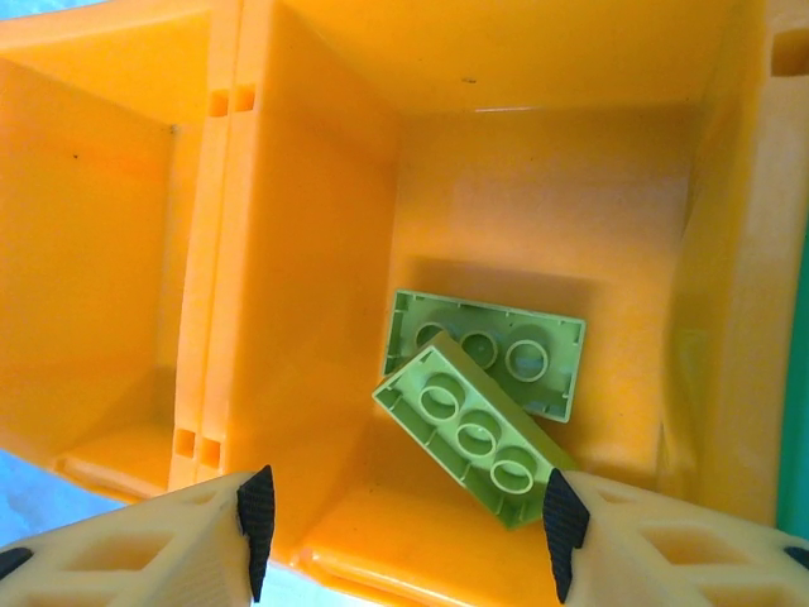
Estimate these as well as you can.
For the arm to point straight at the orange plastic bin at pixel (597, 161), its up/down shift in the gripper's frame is 4.6 centimeters up.
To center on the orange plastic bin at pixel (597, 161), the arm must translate right.
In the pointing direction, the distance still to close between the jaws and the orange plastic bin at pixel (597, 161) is 9.4 centimeters.
